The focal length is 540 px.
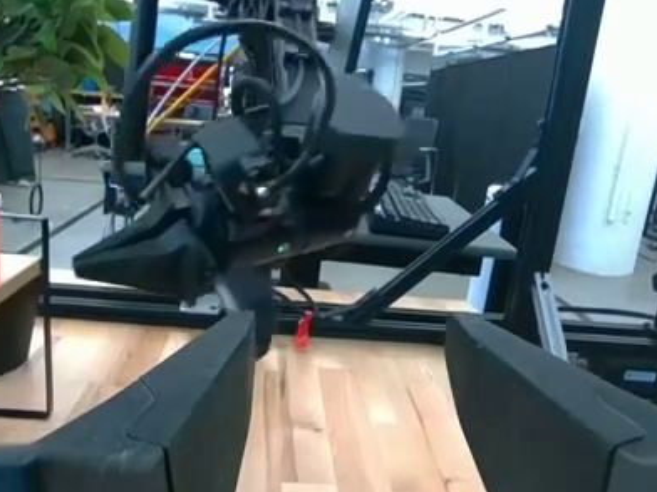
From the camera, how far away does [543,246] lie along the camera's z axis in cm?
69.3

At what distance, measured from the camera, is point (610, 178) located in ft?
12.61

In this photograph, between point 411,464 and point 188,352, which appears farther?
point 411,464

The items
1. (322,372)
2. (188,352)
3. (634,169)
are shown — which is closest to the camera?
(188,352)

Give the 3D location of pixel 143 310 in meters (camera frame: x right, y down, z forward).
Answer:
(-0.232, 0.081, 0.670)

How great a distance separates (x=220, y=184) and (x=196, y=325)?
15.29 inches

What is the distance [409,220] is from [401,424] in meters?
0.55

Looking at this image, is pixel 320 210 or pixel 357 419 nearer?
pixel 320 210

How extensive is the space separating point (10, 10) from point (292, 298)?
0.47 m

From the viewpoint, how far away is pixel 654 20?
362.5 cm

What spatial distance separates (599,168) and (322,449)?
391.9 cm

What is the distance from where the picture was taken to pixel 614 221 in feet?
12.84

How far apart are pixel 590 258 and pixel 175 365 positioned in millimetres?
4345

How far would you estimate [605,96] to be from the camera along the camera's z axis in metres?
3.73

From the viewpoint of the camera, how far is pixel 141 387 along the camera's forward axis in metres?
0.07

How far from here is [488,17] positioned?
4543 mm

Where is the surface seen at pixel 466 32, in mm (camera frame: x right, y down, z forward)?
(1156, -1796, 4578)

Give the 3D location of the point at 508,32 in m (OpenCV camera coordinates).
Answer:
(1.501, -1.788, 4.569)

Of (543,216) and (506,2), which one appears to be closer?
(543,216)

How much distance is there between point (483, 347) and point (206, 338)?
4.5cm

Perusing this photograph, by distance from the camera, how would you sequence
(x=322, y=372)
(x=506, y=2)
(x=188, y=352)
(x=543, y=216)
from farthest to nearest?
1. (x=506, y=2)
2. (x=543, y=216)
3. (x=322, y=372)
4. (x=188, y=352)

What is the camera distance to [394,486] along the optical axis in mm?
434

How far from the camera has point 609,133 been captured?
12.387 feet
